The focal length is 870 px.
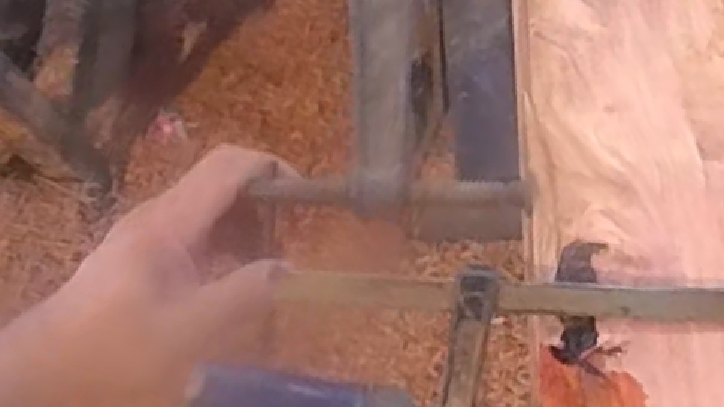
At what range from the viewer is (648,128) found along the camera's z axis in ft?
1.32

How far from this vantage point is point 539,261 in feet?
1.28

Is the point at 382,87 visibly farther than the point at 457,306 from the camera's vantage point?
Yes

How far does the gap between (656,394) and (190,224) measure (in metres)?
0.22

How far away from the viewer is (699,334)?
1.211ft

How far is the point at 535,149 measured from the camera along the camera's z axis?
0.41 meters

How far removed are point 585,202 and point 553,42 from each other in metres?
0.08

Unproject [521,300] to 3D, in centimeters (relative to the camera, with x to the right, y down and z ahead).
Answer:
(7.0, 4.2, 37.6)

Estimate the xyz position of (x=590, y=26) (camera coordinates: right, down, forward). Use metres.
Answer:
(0.113, -0.088, 0.423)

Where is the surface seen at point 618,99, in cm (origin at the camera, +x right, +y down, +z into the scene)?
(12.3, -5.0, 40.8)

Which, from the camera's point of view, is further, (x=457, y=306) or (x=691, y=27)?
(x=691, y=27)

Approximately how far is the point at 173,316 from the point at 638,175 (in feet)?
0.74

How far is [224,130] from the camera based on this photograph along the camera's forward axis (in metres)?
1.49

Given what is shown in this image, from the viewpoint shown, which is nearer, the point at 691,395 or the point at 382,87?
the point at 691,395

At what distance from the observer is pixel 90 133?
57.35 inches

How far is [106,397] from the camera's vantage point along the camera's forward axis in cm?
140.9

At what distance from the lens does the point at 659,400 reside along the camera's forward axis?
1.193 ft

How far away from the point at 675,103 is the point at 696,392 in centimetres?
13.6

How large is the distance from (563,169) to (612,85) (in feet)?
0.17

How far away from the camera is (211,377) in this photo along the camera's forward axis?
0.37 meters

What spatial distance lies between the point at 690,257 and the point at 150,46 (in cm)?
139.9
